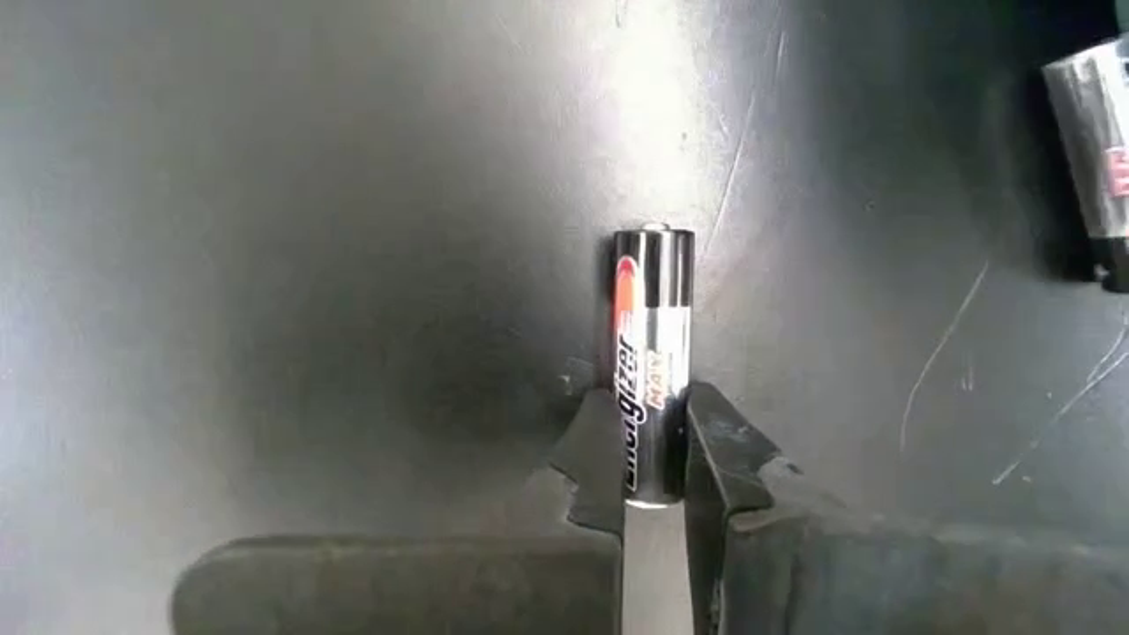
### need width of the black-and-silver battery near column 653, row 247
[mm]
about 13 mm

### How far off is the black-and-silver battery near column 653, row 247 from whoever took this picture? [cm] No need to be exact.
about 10 cm

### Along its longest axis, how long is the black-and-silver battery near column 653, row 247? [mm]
about 50 mm

